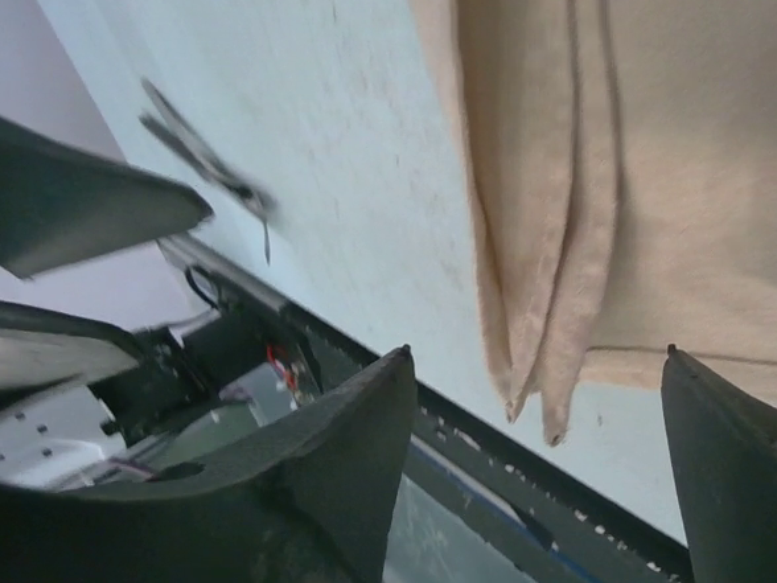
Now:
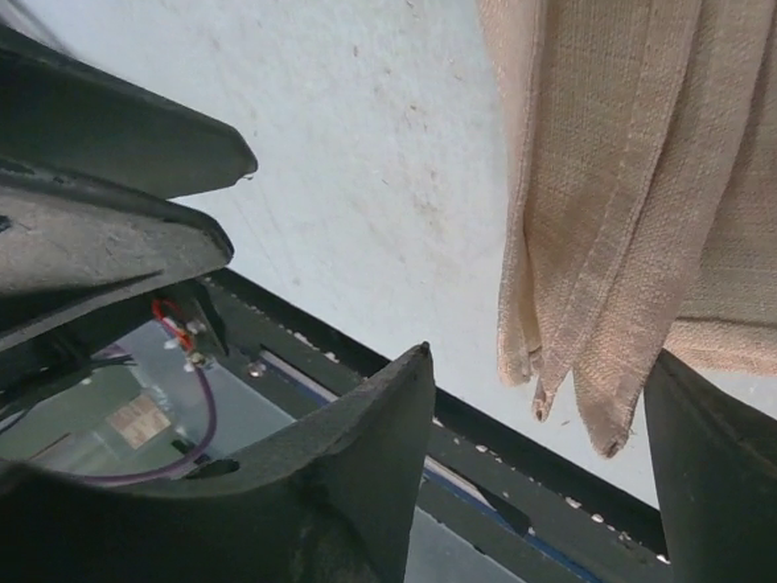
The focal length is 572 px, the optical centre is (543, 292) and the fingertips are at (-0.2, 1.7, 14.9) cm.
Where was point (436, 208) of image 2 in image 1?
[456, 269]
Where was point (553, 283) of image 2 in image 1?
[514, 321]
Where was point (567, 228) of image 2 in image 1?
[521, 281]
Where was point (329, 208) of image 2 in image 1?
[388, 270]
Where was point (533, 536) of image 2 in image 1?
[556, 550]
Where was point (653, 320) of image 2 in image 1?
[576, 344]
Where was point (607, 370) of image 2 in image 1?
[552, 384]
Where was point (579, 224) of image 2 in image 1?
[526, 278]
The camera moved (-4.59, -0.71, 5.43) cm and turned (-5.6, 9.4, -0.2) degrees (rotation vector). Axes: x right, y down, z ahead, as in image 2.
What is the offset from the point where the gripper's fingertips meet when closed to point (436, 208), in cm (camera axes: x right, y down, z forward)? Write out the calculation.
Match in image 1: (456, 269)
Lens distortion: small
Without the rotation = (456, 269) rotated by (5.6, -9.4, 0.2) degrees = (355, 210)
Parallax in x = 355 − 436 = -81 px
Pixels from centre = 355 − 543 = -188 px
Depth = (focal length × move right − pixels from centre × move ahead) / parallax = (572 × (-4.59) − (-188) × 5.43) / (-81) = (-2625.48 − (-1020.84)) / (-81) = -1604.64 / (-81) = 19.8 cm
Right of the camera = (x − centre x) × depth / focal length = (436 − 543) × 19.8 / 572 = -3.7 cm
Down from the camera = (y − centre y) × depth / focal length = (208 − 292) × 19.8 / 572 = -2.9 cm
Offset = (right, down, depth) − fingertips = (-3.7, -2.9, 19.8) − (-0.2, 1.7, 14.9) = (-3.5, -4.6, 4.9) cm
Between the fingers? no
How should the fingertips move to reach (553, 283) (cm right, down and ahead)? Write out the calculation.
Match in image 1: (514, 321)
Lens distortion: small
Without the rotation = (514, 321) rotated by (5.6, -9.4, 0.2) degrees = (418, 265)
Parallax in x = 418 − 553 = -135 px
Pixels from centre = 418 − 543 = -125 px
Depth = (focal length × move right − pixels from centre × move ahead) / parallax = (572 × (-4.59) − (-125) × 5.43) / (-135) = (-2625.48 − (-678.75)) / (-135) = -1946.73 / (-135) = 14.4 cm
Right of the camera = (x − centre x) × depth / focal length = (553 − 543) × 14.4 / 572 = 0.3 cm
Down from the camera = (y − centre y) × depth / focal length = (283 − 292) × 14.4 / 572 = -0.2 cm
Offset = (right, down, depth) − fingertips = (0.3, -0.2, 14.4) − (-0.2, 1.7, 14.9) = (0.5, -1.9, -0.5) cm
Between the fingers? maybe
